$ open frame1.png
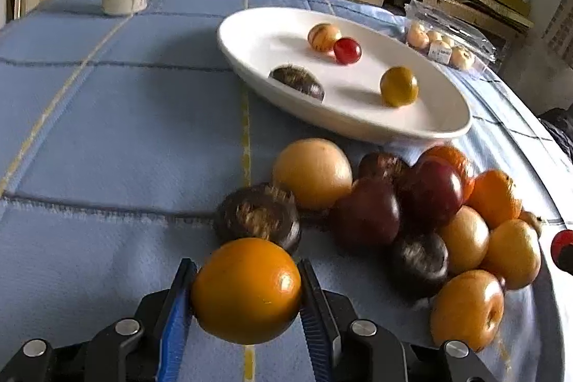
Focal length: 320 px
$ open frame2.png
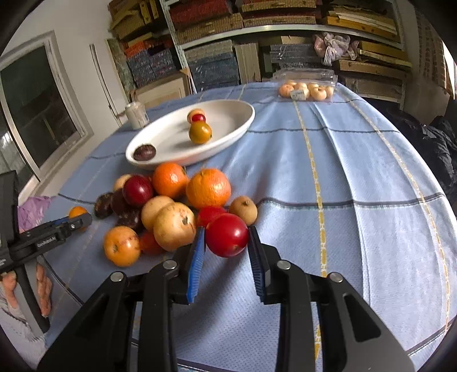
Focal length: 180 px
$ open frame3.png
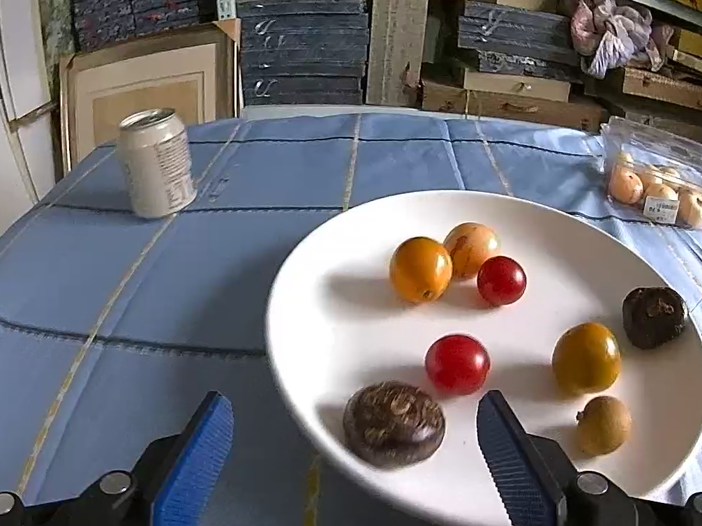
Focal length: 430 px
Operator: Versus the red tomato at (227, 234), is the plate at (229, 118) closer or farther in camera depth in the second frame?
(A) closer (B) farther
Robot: (B) farther
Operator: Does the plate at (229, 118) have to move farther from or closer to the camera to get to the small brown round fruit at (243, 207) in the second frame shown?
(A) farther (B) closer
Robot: (B) closer
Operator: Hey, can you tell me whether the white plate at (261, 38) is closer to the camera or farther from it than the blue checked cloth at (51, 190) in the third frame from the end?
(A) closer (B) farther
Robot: (B) farther
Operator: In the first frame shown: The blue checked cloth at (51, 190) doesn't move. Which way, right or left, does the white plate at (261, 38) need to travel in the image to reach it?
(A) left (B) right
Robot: (A) left
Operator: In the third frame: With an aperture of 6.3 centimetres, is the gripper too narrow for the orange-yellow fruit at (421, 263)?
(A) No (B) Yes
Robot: (A) No
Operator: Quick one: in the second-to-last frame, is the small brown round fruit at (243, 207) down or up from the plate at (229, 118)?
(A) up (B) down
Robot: (B) down
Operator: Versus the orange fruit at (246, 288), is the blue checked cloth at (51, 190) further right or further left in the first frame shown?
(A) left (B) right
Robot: (A) left
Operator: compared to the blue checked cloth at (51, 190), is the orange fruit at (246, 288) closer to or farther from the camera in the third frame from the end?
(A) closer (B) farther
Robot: (A) closer
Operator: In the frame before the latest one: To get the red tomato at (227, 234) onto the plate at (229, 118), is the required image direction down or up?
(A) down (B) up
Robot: (B) up
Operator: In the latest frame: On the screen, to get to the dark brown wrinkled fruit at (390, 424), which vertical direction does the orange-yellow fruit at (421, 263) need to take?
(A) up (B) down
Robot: (B) down
